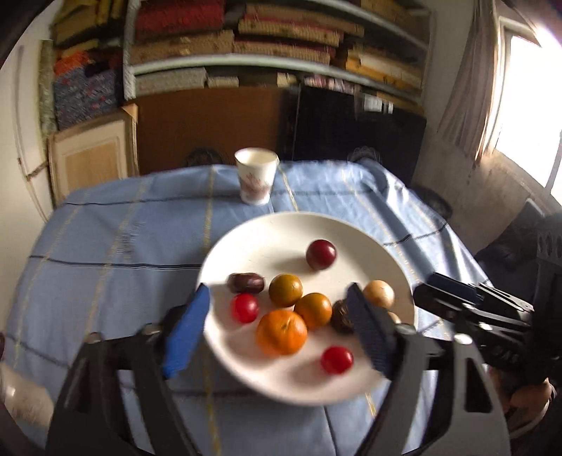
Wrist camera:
Which of the paper cup at pixel 254,193 or the red tomato at pixel 336,360 would throw a shadow covering more area if both stood equally far from a single light?
A) the paper cup
B) the red tomato
A
The paper cup at pixel 254,193 is smaller than the red tomato at pixel 336,360 in real life: false or true?
A) false
B) true
A
If a sensor reports each object's distance from the lens in meters, which reading would be lower, the red tomato at pixel 336,360 or the paper cup at pixel 254,193?
A) the paper cup
B) the red tomato
B
